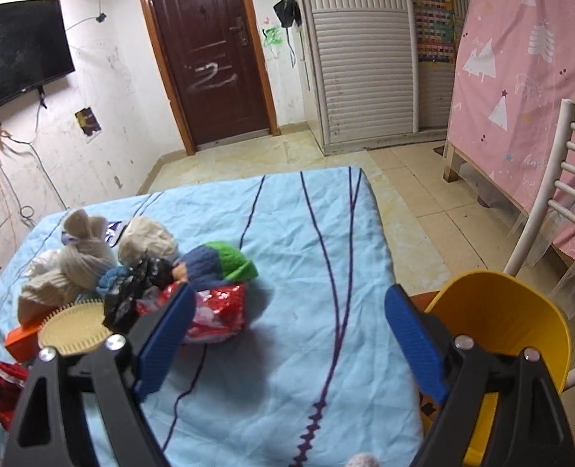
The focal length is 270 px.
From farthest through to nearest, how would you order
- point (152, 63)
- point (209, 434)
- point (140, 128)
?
point (140, 128), point (152, 63), point (209, 434)

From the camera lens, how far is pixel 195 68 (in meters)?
1.91

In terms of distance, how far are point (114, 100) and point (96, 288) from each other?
83.09 inches

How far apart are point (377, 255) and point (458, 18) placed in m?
2.25

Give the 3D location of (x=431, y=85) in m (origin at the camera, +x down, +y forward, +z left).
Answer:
(-1.100, 1.587, -1.092)

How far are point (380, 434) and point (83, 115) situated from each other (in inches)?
76.70

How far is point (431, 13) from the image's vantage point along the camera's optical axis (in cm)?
120.1

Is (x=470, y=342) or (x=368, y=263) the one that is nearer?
(x=470, y=342)

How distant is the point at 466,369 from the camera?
58 mm

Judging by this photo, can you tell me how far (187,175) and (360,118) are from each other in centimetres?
143.7

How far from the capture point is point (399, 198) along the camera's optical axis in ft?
4.65

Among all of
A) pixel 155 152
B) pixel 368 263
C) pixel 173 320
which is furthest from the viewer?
pixel 155 152

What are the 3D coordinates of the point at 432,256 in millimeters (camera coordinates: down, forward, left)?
(111, 1086, -653)

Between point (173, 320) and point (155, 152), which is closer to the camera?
point (173, 320)

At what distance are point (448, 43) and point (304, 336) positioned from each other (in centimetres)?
223.1

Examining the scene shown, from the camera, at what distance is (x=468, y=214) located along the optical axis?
121.4cm

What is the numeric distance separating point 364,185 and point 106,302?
25.5cm

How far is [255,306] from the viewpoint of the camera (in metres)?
0.18

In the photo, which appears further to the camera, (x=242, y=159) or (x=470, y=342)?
(x=242, y=159)

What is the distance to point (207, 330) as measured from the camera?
0.13 m

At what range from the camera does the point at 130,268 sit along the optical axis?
19.8cm

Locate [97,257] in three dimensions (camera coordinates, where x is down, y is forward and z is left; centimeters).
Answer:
(2.4, 19.4, 16.9)

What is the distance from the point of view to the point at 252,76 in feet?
6.61
